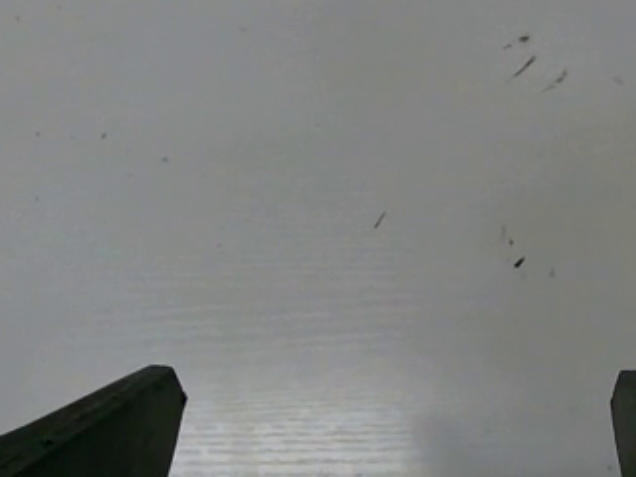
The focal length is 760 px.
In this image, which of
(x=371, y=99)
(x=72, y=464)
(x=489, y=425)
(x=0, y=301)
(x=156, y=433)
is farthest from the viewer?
(x=0, y=301)

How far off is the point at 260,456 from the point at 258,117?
0.436ft

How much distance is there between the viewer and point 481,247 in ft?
0.890

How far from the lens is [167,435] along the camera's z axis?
151mm

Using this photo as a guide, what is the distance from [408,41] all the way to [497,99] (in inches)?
1.75

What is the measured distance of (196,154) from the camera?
31.9cm

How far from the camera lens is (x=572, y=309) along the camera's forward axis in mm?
255

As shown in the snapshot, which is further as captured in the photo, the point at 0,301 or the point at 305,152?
the point at 0,301

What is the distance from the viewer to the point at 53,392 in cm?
30.9

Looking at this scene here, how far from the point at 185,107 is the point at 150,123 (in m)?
0.016

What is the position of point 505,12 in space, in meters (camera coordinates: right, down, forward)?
(0.073, -0.088, 0.294)

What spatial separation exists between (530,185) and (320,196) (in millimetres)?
80

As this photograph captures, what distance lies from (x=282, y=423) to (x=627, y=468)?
0.162m

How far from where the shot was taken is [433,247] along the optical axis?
277 mm

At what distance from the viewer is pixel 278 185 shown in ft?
0.996

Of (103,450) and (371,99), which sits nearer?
(103,450)

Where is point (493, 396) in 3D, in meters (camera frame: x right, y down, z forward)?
(0.060, 0.054, 0.255)

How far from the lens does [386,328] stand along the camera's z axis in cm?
27.4

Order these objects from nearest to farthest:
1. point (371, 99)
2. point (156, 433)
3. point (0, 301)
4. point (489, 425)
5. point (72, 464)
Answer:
point (72, 464) → point (156, 433) → point (489, 425) → point (371, 99) → point (0, 301)

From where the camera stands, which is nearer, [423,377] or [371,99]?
[423,377]

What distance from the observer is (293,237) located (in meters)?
0.295

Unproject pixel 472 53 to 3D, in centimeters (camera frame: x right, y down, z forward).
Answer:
(6.0, -7.1, 29.4)

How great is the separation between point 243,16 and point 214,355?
14.2 cm
